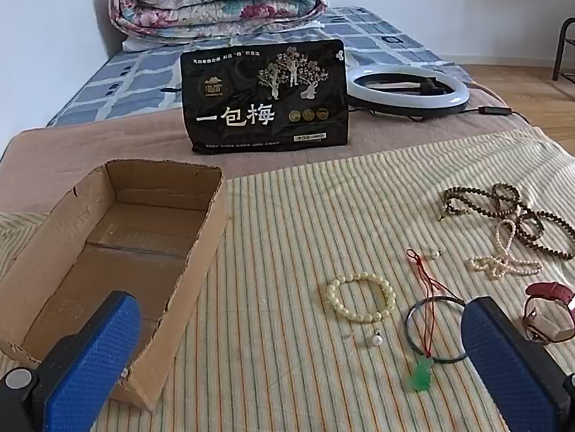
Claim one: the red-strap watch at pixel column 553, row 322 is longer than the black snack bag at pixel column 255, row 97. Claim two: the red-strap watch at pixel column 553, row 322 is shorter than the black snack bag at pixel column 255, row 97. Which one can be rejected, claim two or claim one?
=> Claim one.
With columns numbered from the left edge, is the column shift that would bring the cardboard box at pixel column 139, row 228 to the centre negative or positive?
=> Positive.
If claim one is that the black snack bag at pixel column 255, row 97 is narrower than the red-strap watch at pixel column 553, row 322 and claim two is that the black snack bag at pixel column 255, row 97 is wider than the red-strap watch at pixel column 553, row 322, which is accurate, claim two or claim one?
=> Claim two.
